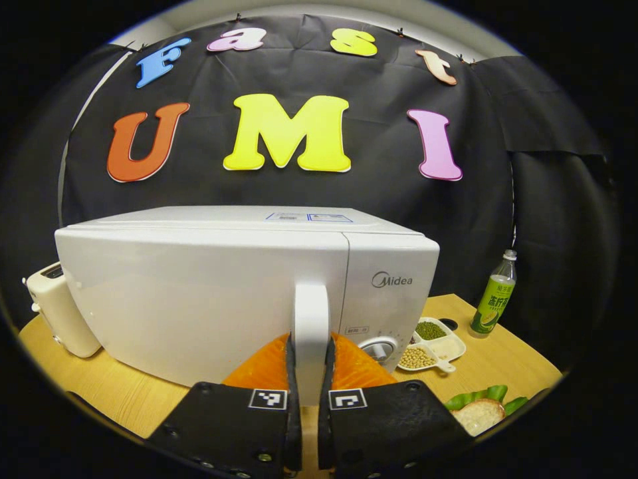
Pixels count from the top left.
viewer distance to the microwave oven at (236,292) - 125 mm
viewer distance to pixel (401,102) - 521 mm
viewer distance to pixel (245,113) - 464 mm
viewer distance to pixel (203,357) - 137 mm
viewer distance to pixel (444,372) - 224 mm
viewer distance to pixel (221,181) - 486 mm
